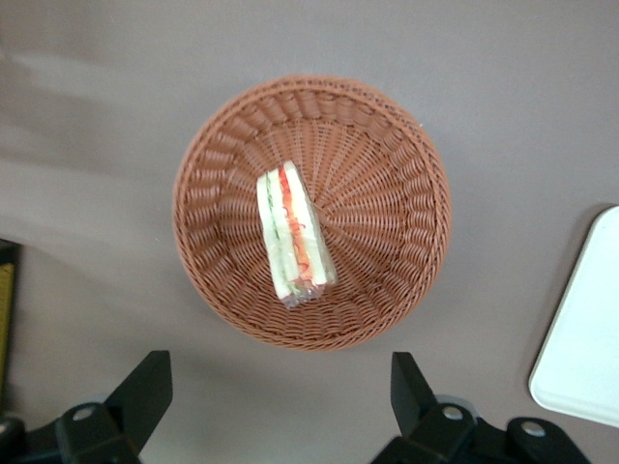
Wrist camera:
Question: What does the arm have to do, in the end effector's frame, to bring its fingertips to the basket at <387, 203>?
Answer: Right: 3.9 inches, up: 1.8 inches, forward: 11.0 inches

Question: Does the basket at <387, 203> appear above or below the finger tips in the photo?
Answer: Above

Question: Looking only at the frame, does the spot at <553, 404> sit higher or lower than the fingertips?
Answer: Lower

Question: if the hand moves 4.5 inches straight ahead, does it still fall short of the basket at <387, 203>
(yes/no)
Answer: Yes

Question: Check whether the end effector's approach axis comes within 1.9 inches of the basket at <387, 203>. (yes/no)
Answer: No

